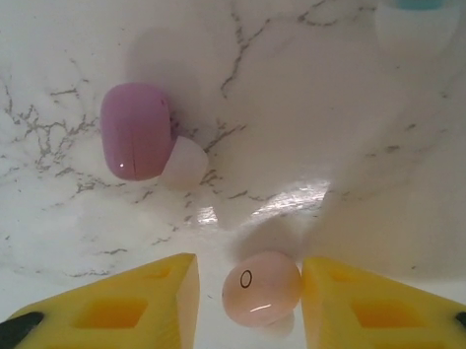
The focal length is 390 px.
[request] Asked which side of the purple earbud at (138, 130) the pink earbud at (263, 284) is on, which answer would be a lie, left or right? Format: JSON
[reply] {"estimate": "left"}
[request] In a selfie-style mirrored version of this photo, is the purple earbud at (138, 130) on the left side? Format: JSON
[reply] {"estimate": "no"}
